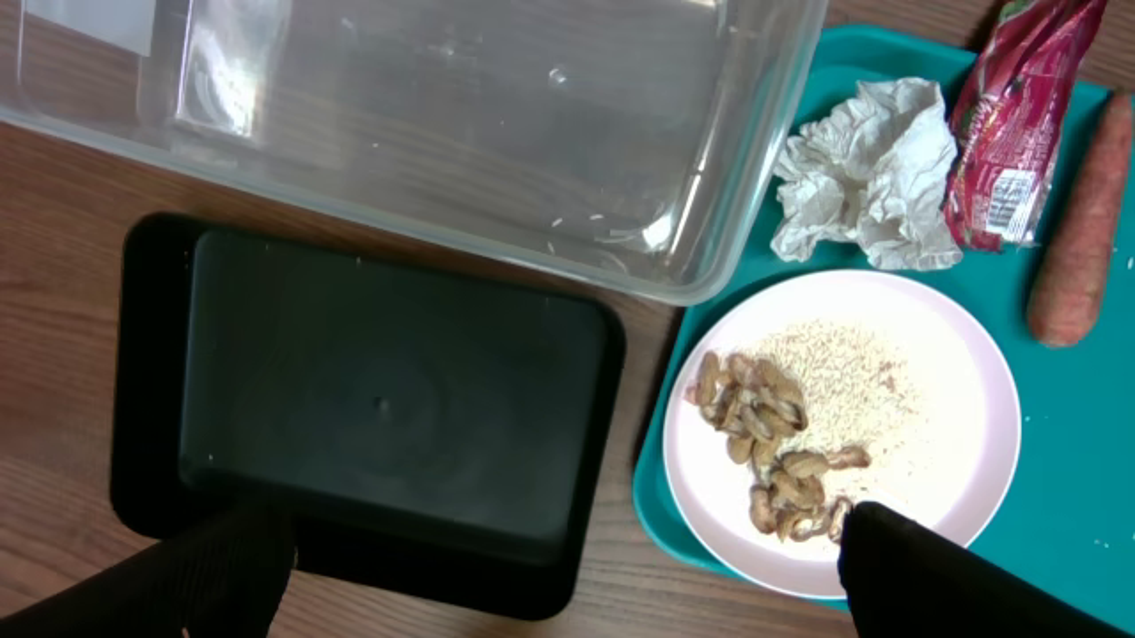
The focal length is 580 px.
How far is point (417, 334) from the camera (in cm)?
33.8
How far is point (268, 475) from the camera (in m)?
0.358
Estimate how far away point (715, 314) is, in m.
0.320
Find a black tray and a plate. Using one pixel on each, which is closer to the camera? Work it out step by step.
Black tray: at (399, 389), depth: about 34.4 cm
Plate: at (880, 302), depth: about 30.3 cm
Compare the depths: 30.3 < 34.4
Answer: plate
